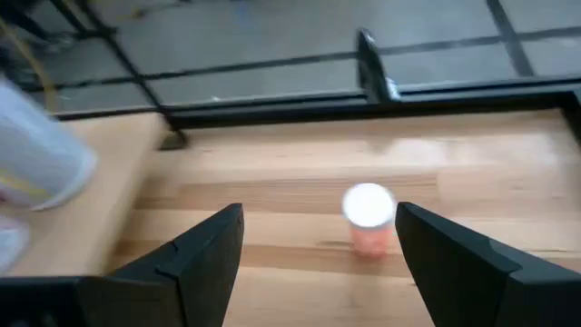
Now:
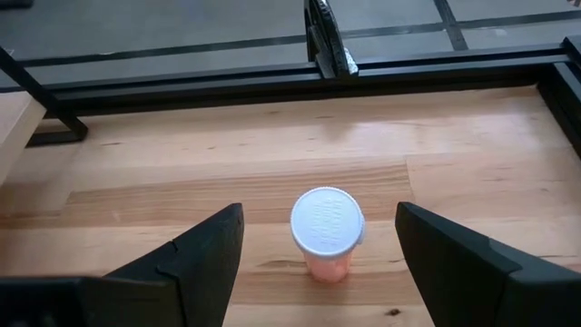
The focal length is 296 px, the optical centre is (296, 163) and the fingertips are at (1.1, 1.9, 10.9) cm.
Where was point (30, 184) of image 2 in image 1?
[153, 178]
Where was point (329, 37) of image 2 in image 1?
[375, 70]
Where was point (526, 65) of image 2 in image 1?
[549, 93]
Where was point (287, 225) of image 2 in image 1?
[340, 215]
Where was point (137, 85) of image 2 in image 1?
[227, 107]
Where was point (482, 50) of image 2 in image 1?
[510, 80]
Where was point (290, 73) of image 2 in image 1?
[342, 99]
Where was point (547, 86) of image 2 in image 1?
[570, 110]
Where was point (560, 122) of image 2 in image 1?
[579, 142]
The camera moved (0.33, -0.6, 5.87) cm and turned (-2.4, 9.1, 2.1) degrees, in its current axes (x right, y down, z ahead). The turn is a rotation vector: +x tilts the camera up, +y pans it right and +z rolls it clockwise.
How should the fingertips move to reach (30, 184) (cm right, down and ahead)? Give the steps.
In image 1: (153, 178)
Lens distortion: small
With the camera's turn undone = (153, 178) rotated by (2.4, -9.1, -2.1) degrees = (90, 173)
Shift in x = 90 - 30 = 60 px
Pixels from centre = 90 - 296 = -206 px
Depth = (focal length * move right - pixels from centre * move ahead) / shift = (296 * 0.33 - (-206) * 5.87) / 60 = (97.68 - (-1209.22)) / 60 = 1306.9 / 60 = 21.8 cm
Right of the camera: about -19.9 cm
Down from the camera: about 1.6 cm
Offset = (right, down, depth) - fingertips = (-19.9, 1.6, 21.8) - (1.1, 1.9, 10.9) = (-21.0, -0.3, 10.9) cm
Between the fingers? no
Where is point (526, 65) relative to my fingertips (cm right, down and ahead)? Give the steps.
In image 1: (549, 93)
Lens distortion: small
With the camera's turn undone = (549, 93) rotated by (2.4, -9.1, -2.1) degrees = (476, 81)
Shift in x = 476 - 526 = -50 px
Pixels from centre = 476 - 296 = 180 px
Depth = (focal length * move right - pixels from centre * move ahead) / shift = (296 * 0.33 - 180 * 5.87) / (-50) = (97.68 - 1056.6) / (-50) = -958.92 / (-50) = 19.2 cm
Right of the camera: about 15.1 cm
Down from the camera: about -6.5 cm
Offset = (right, down, depth) - fingertips = (15.1, -6.5, 19.2) - (1.1, 1.9, 10.9) = (14.0, -8.4, 8.3) cm
Between the fingers? no
